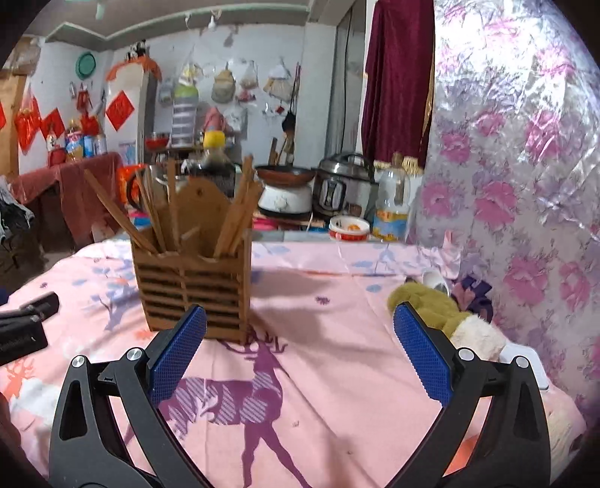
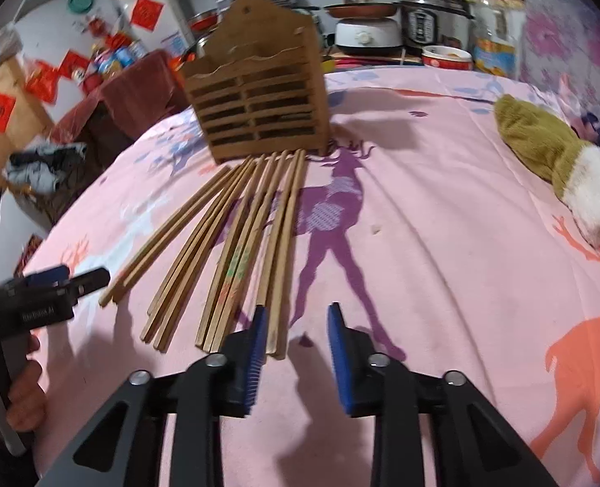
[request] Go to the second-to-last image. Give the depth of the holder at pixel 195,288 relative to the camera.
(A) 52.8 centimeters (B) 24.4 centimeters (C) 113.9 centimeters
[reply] B
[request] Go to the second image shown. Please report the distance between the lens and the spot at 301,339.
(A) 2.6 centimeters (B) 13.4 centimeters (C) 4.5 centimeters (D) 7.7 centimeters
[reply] B
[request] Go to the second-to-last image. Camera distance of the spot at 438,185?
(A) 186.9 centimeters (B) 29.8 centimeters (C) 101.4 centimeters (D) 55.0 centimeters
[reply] D
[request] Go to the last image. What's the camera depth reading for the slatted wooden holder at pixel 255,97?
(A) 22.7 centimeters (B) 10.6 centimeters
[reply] A
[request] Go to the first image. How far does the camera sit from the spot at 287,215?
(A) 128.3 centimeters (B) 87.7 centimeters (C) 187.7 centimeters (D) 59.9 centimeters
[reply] B
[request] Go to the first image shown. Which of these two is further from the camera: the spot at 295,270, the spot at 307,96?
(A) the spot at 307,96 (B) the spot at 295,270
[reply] A
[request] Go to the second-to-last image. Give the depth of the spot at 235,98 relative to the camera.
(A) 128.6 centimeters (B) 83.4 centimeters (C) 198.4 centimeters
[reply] C
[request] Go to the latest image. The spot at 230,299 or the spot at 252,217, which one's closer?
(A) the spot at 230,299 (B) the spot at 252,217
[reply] A
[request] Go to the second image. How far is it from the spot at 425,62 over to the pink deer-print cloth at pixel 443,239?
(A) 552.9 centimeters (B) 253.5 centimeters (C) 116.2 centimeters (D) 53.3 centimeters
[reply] D
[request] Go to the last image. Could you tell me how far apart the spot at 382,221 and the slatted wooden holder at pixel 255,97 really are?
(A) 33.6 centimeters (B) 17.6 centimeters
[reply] B
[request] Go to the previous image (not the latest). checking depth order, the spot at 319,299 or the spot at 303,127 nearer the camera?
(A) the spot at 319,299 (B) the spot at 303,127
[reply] A
